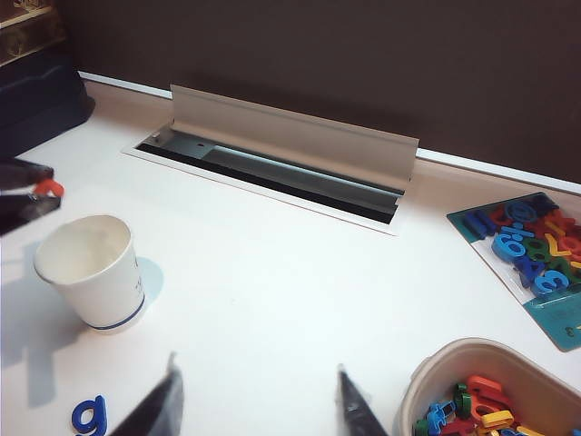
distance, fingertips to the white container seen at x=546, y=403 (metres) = 0.27
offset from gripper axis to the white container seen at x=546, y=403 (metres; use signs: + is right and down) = 0.18, 0.17
